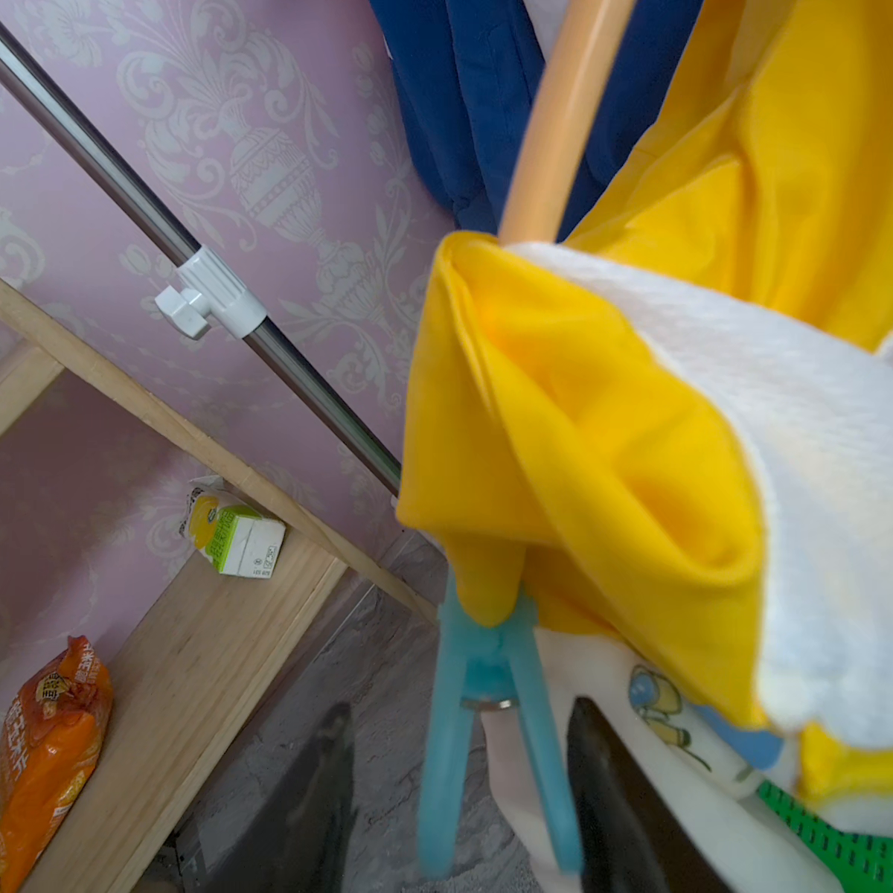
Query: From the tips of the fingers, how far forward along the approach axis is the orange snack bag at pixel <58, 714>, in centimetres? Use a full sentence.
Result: Along the gripper's pointing direction, the orange snack bag at pixel <58, 714> lies ahead of the fingertips by 17 centimetres.
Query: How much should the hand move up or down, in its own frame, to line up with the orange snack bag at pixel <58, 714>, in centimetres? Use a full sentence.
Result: The gripper's vertical error to the orange snack bag at pixel <58, 714>, expressed in its own frame, is 24 centimetres down.
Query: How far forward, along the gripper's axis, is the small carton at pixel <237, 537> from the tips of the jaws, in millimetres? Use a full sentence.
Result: Only counting the approach direction, the small carton at pixel <237, 537> is forward of the fingertip plane by 248 millimetres.
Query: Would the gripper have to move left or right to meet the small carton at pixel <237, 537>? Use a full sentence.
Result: The small carton at pixel <237, 537> lies to the gripper's left.
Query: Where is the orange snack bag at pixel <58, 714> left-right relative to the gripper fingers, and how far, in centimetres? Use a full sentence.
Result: The lateral offset of the orange snack bag at pixel <58, 714> from the gripper fingertips is 29 centimetres to the left.
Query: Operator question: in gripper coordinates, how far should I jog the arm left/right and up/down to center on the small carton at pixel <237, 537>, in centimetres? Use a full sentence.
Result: In the gripper frame, pointing the fingers straight at the small carton at pixel <237, 537> calls for a shift of 17 centimetres to the left and 15 centimetres down.
